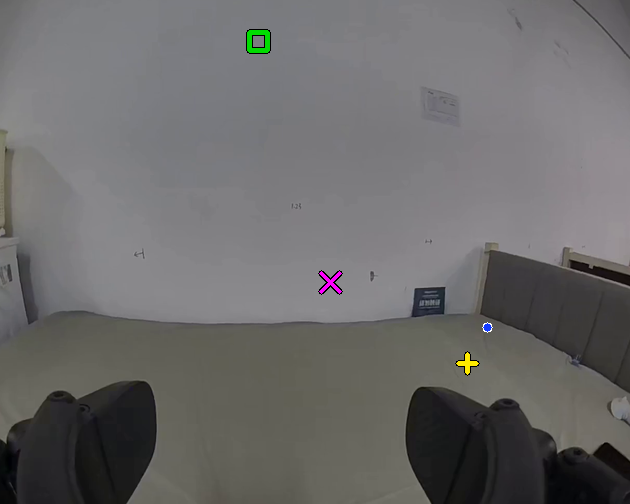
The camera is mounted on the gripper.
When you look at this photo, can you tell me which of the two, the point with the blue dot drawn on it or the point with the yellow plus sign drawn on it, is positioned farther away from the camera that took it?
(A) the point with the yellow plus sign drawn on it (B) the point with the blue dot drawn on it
(B) the point with the blue dot drawn on it
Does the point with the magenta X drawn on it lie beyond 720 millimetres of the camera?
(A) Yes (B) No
(A) Yes
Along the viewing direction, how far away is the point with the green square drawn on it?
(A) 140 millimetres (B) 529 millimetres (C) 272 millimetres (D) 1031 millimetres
(D) 1031 millimetres
